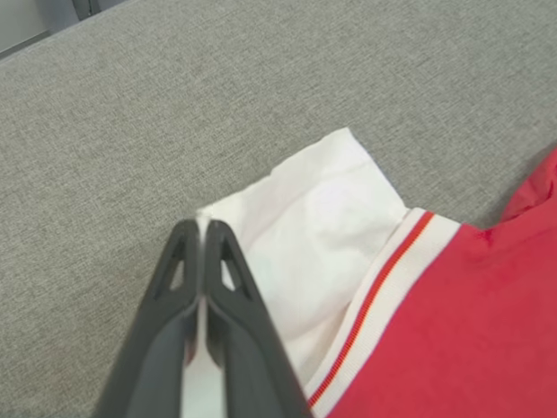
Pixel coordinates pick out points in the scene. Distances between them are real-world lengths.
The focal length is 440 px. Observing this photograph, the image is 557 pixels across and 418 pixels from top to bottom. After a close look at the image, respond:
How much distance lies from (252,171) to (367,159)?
5.1cm

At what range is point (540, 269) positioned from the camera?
0.21 metres

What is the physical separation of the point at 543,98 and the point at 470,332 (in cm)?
13.9

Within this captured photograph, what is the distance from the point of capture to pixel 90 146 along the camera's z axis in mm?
196

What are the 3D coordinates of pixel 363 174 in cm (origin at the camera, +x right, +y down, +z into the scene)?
(3.6, -1.5, 20.5)

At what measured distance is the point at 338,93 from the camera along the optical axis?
0.766ft

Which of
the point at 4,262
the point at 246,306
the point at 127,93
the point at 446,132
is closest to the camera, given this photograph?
the point at 246,306

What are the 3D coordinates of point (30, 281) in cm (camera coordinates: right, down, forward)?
(-10.3, 3.1, 16.8)

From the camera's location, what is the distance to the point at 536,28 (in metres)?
0.28

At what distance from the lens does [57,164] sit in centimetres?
18.9

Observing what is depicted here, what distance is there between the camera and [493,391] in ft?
0.64

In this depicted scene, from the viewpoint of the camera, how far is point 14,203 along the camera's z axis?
178 millimetres

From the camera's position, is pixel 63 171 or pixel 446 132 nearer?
pixel 63 171

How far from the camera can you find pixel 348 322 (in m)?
0.19

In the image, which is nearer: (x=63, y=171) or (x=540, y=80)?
(x=63, y=171)

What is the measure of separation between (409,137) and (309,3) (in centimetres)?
9.7

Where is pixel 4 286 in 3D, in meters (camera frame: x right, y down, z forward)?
(-0.114, 0.033, 0.165)

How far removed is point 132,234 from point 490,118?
0.19 metres

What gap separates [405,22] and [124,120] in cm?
16.6

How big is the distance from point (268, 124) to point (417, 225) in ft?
0.27

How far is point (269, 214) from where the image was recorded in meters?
0.19

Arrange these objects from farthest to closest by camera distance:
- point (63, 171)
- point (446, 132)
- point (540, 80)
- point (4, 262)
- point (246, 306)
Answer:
point (540, 80) → point (446, 132) → point (63, 171) → point (4, 262) → point (246, 306)
